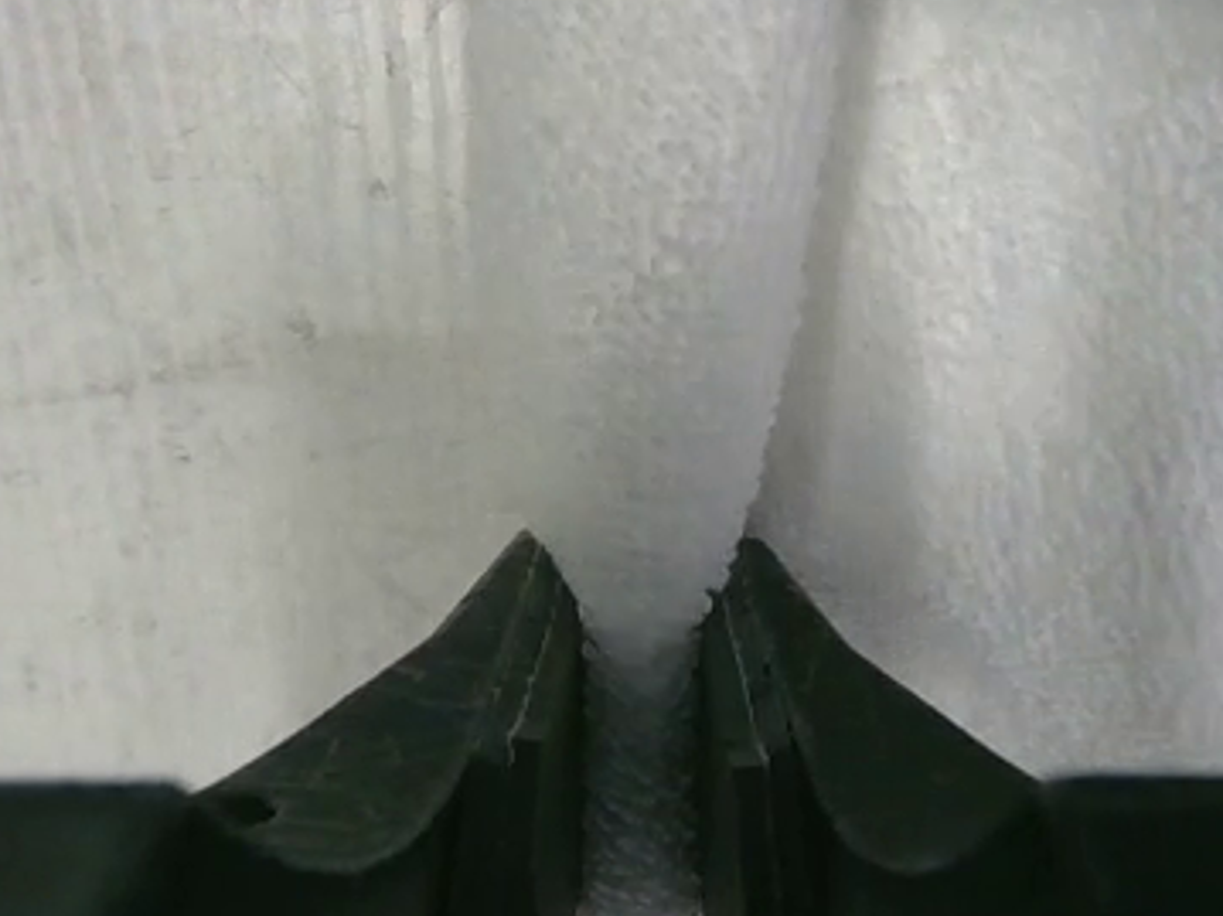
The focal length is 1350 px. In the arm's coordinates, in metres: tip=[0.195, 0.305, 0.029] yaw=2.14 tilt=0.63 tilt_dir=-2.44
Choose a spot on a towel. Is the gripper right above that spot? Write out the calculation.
Towel: at (652, 246)
Going straight down, the gripper lands at: (617, 545)
Gap right in the image ≈ 0.004 m
Gap up in the image ≈ 0.034 m
Image right, in the arm's axes = (cos(yaw), sin(yaw)) = (cos(2.14), sin(2.14)) = (-0.539, 0.842)
Image up, in the arm's axes = (-sin(yaw), cos(yaw)) = (-0.842, -0.539)
Move = gap right × image right + gap up × image up = 0.004 × (-0.539, 0.842) + 0.034 × (-0.842, -0.539) = (-0.031, -0.015) m
Target = tip + move = (0.195, 0.305) + (-0.031, -0.015) = (0.164, 0.290) m
Length of the move = √((-0.031)² + (-0.015)²) = 0.034 m
Lined up (within 0.02 m)? 0.034 ≥ 0.02, so no
